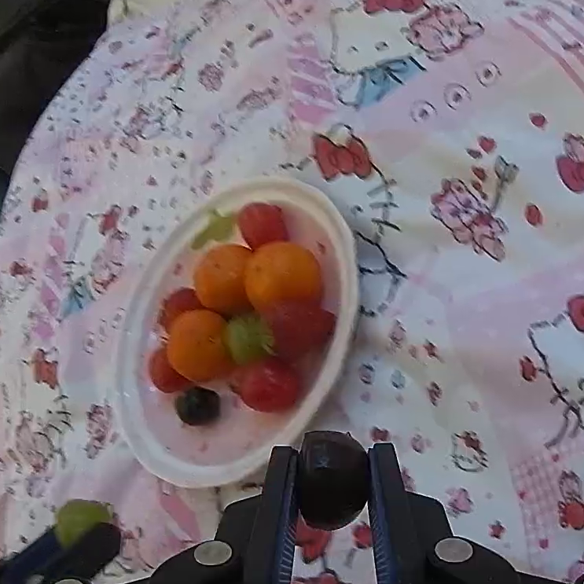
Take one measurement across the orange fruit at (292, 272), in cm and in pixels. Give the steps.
Actual size ~ 4.3 cm
Opposite edges: (243, 281), (321, 267)
Size in pixels = sqrt((321 - 243)**2 + (281 - 267)**2) = 79 px
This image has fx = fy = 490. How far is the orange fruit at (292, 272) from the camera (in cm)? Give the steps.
Distance from the camera = focal length * actual size / size in pixels = 490 * 4.3 / 79 = 26.7 cm
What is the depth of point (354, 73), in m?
0.298
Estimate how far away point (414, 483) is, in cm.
20.2
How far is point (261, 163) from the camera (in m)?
0.320
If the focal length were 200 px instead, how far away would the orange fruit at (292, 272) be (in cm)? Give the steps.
Distance from the camera = focal length * actual size / size in pixels = 200 * 4.3 / 79 = 10.9 cm
